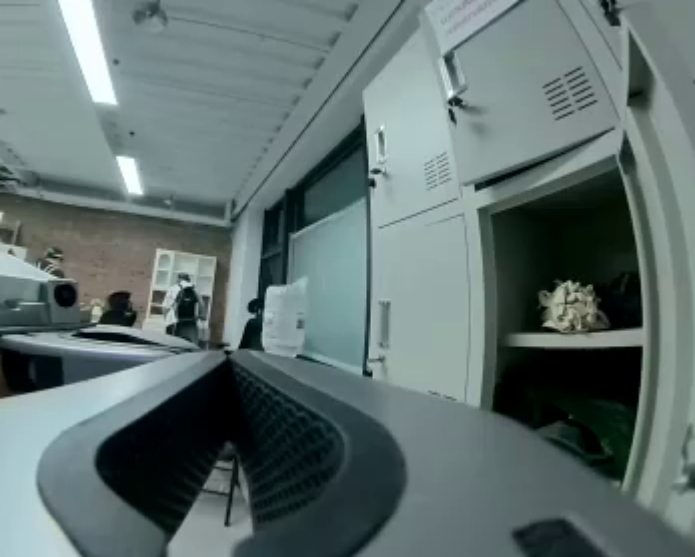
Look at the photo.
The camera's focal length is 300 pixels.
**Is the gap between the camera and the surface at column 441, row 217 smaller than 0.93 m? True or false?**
True.

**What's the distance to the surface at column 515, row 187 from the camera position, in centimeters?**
Approximately 47.5 cm.

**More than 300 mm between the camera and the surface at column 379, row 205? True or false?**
True.

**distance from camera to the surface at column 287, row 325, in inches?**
Roughly 81.3 in.

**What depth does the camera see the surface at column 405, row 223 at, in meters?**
0.715 m, roughly.

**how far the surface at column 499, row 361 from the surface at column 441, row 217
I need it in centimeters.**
Straight line: 28.4 cm.

